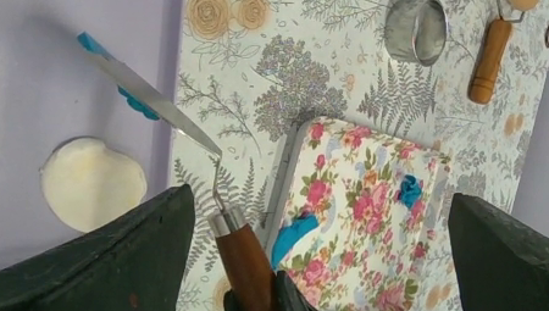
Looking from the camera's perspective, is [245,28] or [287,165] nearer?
[245,28]

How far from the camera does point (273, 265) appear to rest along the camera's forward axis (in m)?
0.474

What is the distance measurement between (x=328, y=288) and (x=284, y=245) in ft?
0.364

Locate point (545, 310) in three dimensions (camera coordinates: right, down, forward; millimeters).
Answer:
(44, 25, 81)

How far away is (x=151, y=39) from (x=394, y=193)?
0.359m

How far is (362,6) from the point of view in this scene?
500 millimetres

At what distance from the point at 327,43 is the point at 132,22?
7.63 inches

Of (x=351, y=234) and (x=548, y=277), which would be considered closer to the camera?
(x=548, y=277)

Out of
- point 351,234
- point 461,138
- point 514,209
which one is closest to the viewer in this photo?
point 351,234

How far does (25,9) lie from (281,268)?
311mm

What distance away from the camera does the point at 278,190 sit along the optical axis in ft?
1.572

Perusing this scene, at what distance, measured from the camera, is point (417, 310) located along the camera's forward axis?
72.9cm

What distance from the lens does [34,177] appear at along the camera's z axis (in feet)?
1.069

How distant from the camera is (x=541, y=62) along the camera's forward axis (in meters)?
0.853

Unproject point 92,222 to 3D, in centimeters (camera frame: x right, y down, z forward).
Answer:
(-11.7, 4.3, 35.5)

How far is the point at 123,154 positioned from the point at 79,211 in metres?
0.046

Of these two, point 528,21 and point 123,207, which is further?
point 528,21

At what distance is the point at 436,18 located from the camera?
54.1 centimetres

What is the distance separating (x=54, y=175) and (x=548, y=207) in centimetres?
83.4

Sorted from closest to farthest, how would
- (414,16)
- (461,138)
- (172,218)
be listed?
(172,218)
(414,16)
(461,138)

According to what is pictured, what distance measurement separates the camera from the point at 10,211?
1.055 feet

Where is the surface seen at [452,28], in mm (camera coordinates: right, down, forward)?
(219, -156, 623)

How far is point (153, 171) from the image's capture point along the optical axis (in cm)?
38.4
